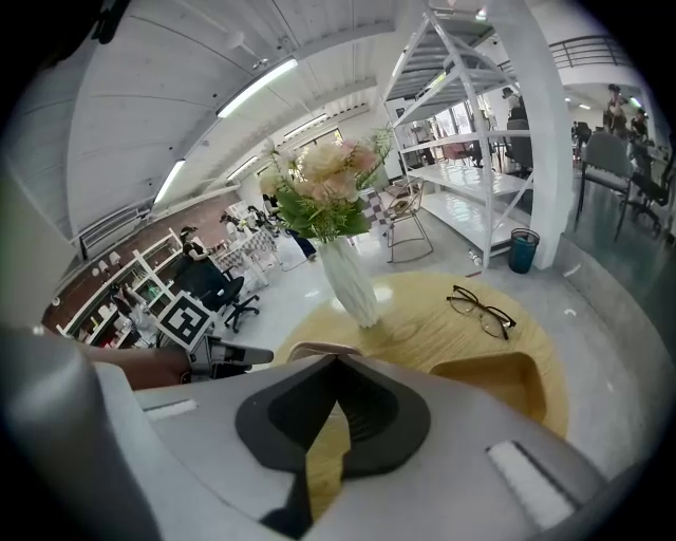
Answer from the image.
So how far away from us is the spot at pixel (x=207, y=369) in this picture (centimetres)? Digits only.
16.8
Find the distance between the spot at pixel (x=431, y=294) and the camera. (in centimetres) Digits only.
33.8
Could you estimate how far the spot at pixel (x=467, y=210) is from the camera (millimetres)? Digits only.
1528
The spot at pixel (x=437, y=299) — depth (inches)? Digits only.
12.5
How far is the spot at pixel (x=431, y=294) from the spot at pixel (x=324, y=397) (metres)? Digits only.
0.339
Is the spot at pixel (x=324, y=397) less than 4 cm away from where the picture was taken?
nope
